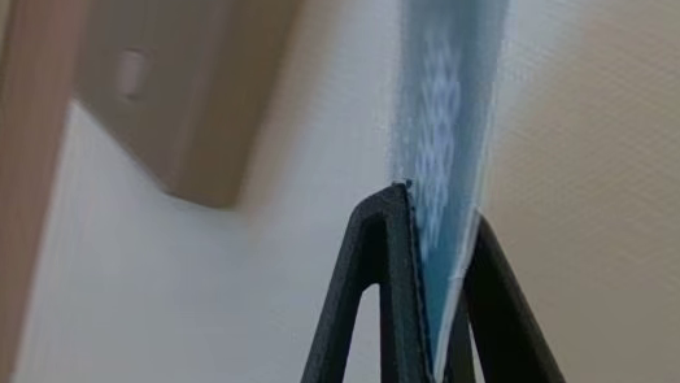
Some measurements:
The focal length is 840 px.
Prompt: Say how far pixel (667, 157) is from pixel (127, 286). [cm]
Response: 19.1 cm

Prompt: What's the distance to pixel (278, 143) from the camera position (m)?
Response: 0.222 m

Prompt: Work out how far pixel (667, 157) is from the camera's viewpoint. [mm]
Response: 148 mm

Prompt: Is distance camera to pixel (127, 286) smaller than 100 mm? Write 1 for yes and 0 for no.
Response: 0

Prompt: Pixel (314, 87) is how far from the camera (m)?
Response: 0.212 m

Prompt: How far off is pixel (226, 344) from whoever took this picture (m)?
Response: 0.238 m

